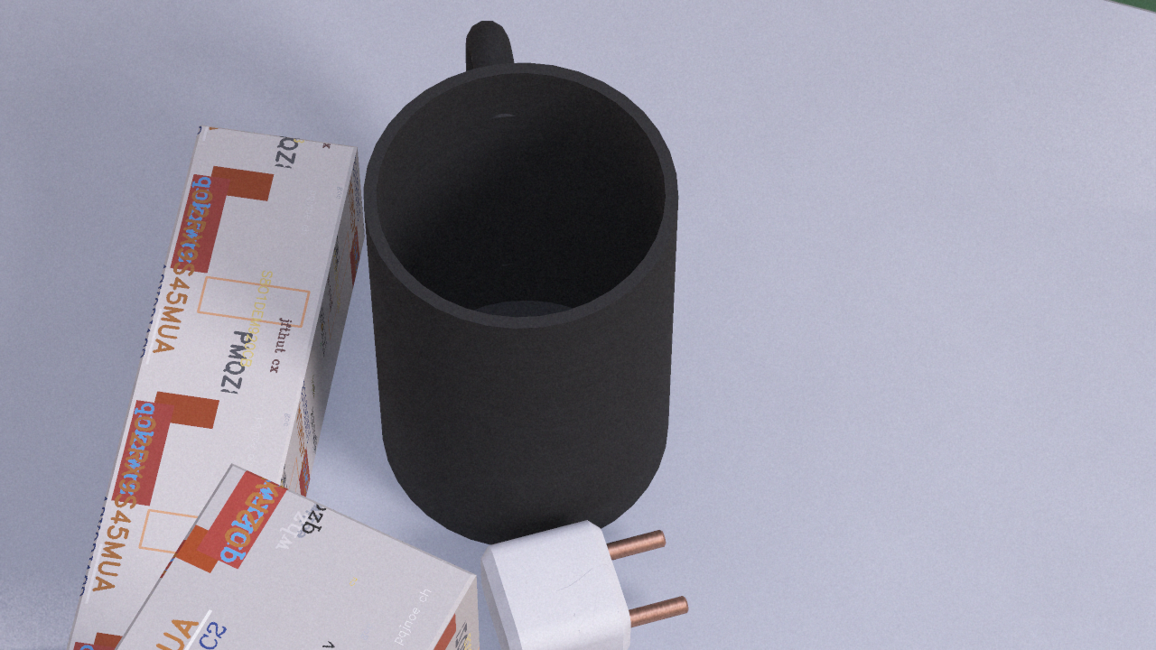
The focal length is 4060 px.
How far is the plug at [566, 589] from the mug at [522, 239]?
a: 3.7 inches b: 2.0 inches c: 1.1 inches
a
how far between the point at [607, 165] and the point at [660, 453]
a: 3.3 inches b: 2.0 inches
a
The plug at [566, 589]: less than 70 inches from camera?
a: No b: Yes
b
Range to the mug at [522, 239]?
a: 77.1 inches b: 40.1 inches c: 20.8 inches
b
What's the length of the vector from the point at [1093, 62] to the point at [218, 151]?
a: 2.3 inches b: 9.4 inches c: 19.1 inches d: 4.7 inches
b
Find the distance between the point at [660, 453] and the camera.
a: 40.1 inches b: 61.6 inches
a
Say the depth of the point at [218, 151].
a: 40.1 inches b: 21.1 inches c: 76.1 inches
a
